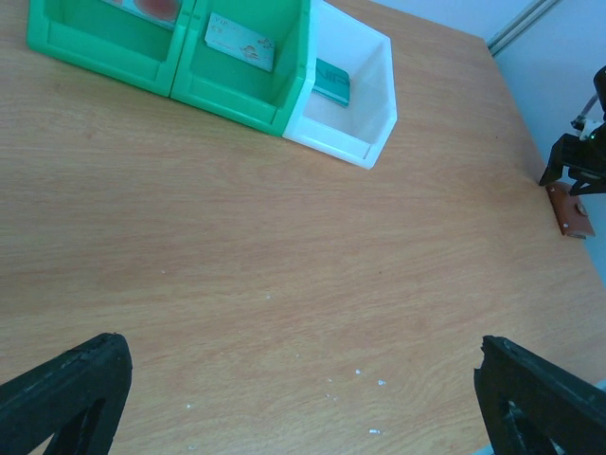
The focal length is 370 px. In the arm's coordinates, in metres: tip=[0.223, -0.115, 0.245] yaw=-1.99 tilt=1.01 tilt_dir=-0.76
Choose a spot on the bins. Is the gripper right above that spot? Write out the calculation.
Bins: pixel (236, 95)
Spot straight below the gripper: (158, 391)
Gap right in the image: about 0.021 m
Gap up in the image: about 0.281 m
Image right, in the arm's axes = (cos(yaw), sin(yaw)) = (cos(-1.99), sin(-1.99)) = (-0.407, -0.913)
Image up, in the arm's axes = (-sin(yaw), cos(yaw)) = (0.913, -0.407)
Move = gap right * image right + gap up * image up = 0.021 * (-0.407, -0.913) + 0.281 * (0.913, -0.407) = (0.248, -0.134) m
Target = tip + move = (0.223, -0.115) + (0.248, -0.134) = (0.471, -0.249) m
Length of the move = sqrt(0.248^2 + (-0.134)^2) = 0.282 m
Lined up (within 0.02 m)? 0.282 >= 0.02, so no
